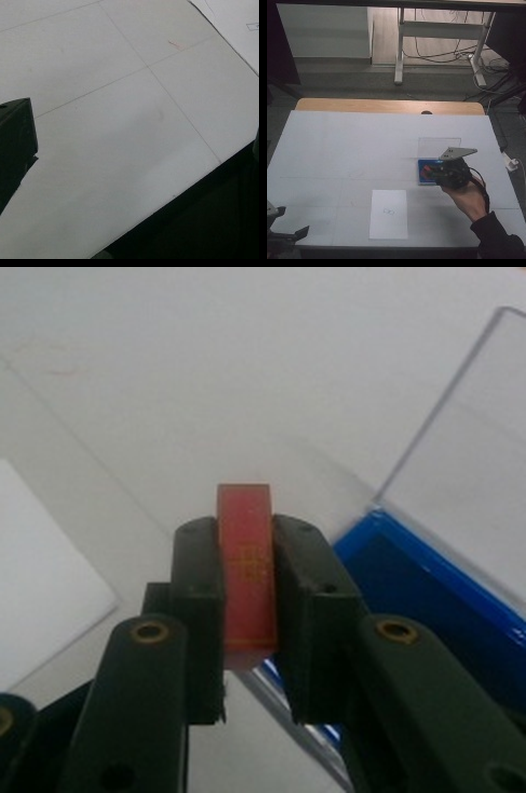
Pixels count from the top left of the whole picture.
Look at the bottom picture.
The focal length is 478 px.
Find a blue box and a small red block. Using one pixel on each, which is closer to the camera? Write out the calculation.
Blue box: at (450, 618), depth ≈ 17.4 cm
Small red block: at (246, 563), depth ≈ 9.4 cm
Depths: 9.4 < 17.4
Closer to the camera: small red block
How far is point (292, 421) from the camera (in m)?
0.249
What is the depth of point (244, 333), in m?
0.290
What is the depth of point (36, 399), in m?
0.267
